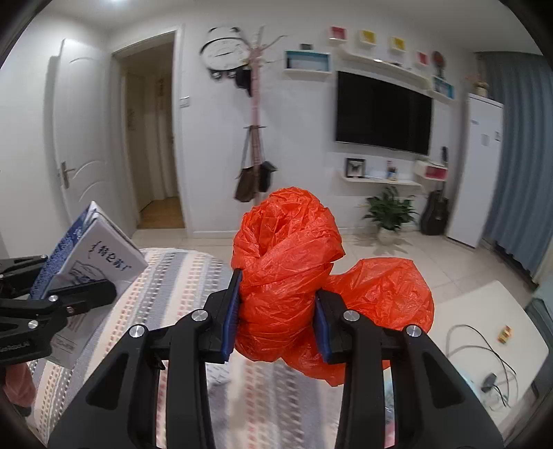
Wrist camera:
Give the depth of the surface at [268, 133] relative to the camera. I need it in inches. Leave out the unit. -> 62.9
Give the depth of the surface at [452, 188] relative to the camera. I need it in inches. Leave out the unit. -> 73.5
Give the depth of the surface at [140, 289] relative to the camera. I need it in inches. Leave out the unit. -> 14.0
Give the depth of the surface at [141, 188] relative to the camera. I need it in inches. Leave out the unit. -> 104.7
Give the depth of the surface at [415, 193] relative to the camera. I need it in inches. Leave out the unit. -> 74.0
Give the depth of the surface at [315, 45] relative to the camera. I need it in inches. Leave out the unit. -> 49.2
